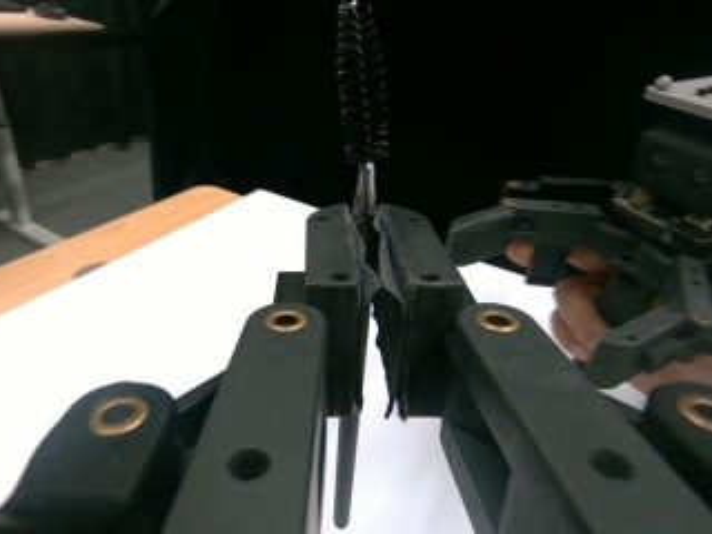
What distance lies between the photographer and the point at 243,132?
1.347 m

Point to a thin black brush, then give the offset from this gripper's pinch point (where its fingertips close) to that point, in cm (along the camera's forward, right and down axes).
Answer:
[363, 90], offset (0.1, -0.2, -4.3)

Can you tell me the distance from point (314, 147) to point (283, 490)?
1232 mm

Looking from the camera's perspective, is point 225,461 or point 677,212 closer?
point 225,461

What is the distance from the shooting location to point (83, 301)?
40.2 centimetres

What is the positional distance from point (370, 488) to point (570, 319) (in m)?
0.155

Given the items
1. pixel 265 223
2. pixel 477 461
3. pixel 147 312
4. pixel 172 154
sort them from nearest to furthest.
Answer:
pixel 477 461, pixel 147 312, pixel 265 223, pixel 172 154

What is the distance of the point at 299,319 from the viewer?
0.251ft

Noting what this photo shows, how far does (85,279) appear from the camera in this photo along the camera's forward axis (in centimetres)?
42.8

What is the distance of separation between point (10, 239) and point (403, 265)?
1.938 m

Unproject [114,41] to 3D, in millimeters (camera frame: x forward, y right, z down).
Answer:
(1180, -610, -571)

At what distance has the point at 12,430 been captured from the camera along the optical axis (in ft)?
0.940

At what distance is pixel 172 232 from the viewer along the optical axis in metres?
0.553

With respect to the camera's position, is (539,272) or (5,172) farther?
(5,172)

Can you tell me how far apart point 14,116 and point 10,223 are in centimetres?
59.5

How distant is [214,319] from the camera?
0.409 meters

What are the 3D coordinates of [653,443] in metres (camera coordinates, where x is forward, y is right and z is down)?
(0.062, 0.037, 0.022)

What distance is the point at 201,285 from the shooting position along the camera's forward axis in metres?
0.448
